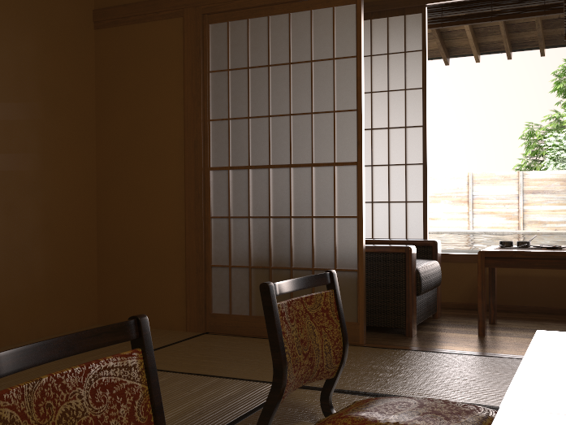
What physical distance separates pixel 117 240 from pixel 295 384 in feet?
8.74

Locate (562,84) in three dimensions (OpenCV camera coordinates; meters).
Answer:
(7.19, -3.31, 19.05)

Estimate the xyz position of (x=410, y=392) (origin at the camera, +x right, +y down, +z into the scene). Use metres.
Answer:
(0.52, 0.74, 2.98)

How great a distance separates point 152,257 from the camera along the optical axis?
4510 mm

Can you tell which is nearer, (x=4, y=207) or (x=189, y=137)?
(x=4, y=207)

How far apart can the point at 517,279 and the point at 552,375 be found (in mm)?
3663

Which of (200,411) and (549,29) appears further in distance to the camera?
(549,29)

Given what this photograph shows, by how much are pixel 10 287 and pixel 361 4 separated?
2.51 metres

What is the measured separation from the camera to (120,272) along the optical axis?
15.1 ft

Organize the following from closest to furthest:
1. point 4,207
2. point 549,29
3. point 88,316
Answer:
point 4,207
point 88,316
point 549,29

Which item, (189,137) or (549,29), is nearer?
(189,137)

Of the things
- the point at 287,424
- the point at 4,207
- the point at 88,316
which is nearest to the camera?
the point at 287,424

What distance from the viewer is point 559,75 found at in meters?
19.6

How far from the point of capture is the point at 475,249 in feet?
22.7

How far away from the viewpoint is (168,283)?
4.46 meters

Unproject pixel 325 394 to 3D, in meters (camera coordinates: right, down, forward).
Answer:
(0.14, 0.63, 2.49)

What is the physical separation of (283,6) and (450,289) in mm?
2513

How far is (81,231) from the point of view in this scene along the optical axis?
4.54m

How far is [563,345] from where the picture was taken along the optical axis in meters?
2.13

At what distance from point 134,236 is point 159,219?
0.22 m

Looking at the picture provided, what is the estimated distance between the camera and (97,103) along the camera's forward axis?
4.66 m

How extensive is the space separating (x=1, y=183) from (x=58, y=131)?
1.90 feet

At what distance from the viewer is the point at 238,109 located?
818cm
